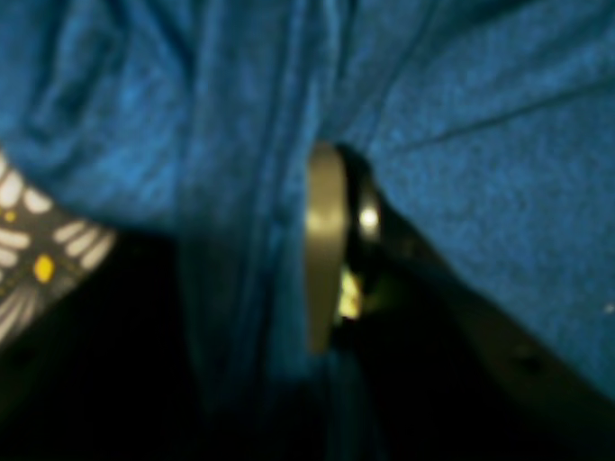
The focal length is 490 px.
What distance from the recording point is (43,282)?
92 mm

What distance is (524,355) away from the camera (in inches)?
2.54

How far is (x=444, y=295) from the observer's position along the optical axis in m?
0.076

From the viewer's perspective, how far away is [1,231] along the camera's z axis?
86 millimetres

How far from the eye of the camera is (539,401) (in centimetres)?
5.7

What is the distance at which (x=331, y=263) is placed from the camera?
9.6 cm
